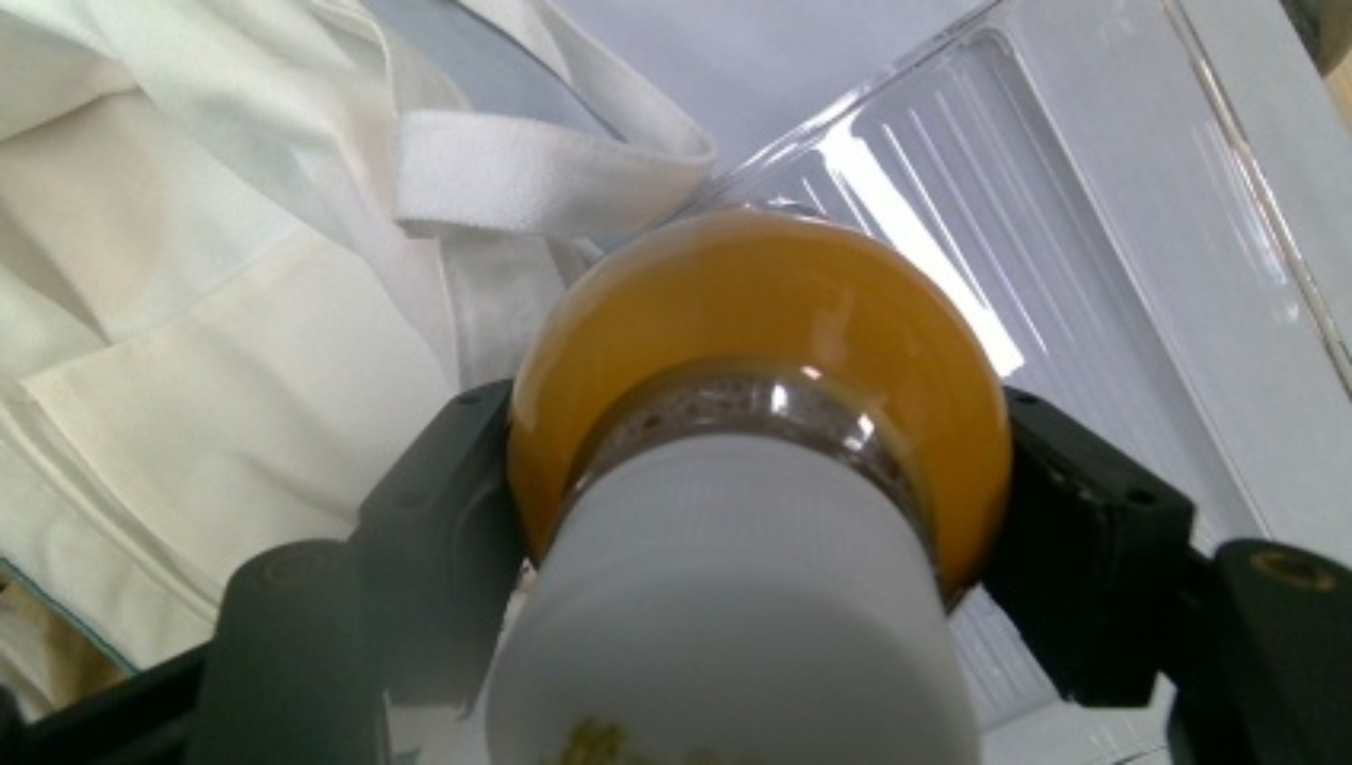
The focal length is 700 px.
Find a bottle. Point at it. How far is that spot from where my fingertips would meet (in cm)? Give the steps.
Where the fingertips would meet: at (729, 422), depth ≈ 11.2 cm
Bottle: at (757, 447), depth ≈ 6.4 cm
Forward = object depth - fingertip depth = 6.4 - 11.2 = -4.8 cm
Right of the fingertips ≈ -0.1 cm
Down from the fingertips ≈ 0.0 cm
Distance = √(forward² + right² + down²) = √((-4.8)² + (-0.1)² + 0.0²) = 4.8 cm
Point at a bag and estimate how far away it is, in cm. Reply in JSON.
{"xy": [294, 256], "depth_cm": 27.1}
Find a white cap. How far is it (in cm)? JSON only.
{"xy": [728, 635], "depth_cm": 5.2}
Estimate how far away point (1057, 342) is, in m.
0.256
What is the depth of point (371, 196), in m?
0.189
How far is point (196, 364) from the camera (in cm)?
28.0
